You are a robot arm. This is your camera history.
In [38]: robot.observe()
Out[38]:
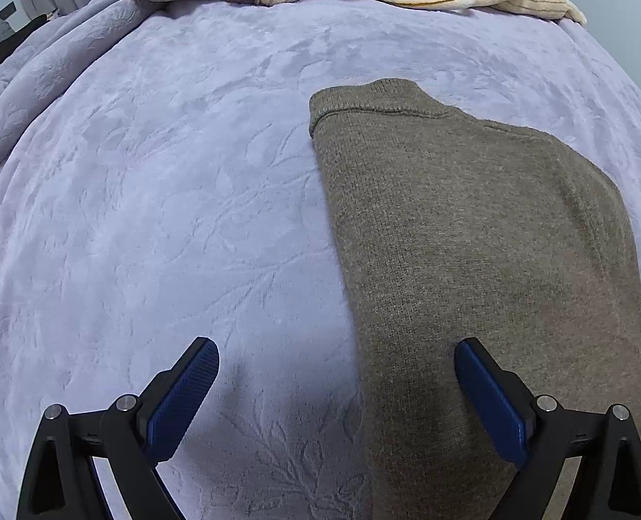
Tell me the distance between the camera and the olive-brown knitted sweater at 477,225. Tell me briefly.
Somewhere near 122 mm.
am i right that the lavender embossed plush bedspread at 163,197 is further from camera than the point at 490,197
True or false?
true
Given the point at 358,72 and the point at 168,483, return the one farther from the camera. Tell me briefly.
Probably the point at 358,72.
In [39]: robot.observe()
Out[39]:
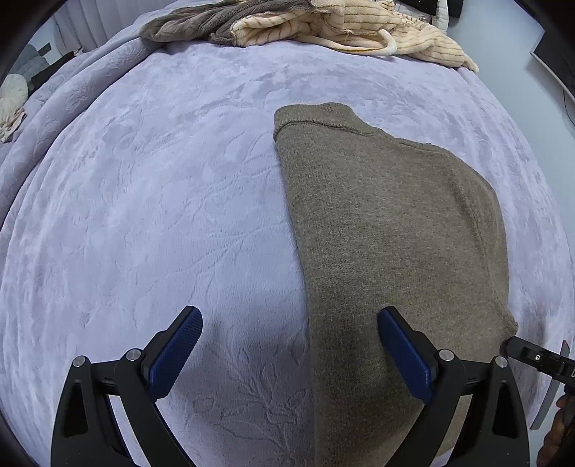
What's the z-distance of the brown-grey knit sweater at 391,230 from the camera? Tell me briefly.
About 125 mm from the camera.
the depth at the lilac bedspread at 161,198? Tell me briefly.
About 165 mm.
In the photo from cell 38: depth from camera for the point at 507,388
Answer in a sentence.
I'd estimate 70 mm.
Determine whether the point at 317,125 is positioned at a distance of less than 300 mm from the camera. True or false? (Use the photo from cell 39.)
true
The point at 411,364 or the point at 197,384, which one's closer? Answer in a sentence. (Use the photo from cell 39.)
The point at 411,364 is closer.
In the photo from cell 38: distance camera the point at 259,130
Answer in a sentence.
It's 188 mm away.
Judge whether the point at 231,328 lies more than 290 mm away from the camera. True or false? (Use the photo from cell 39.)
false
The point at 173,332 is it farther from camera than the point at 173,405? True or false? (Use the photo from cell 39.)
false
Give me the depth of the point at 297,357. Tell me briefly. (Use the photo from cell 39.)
135 mm.
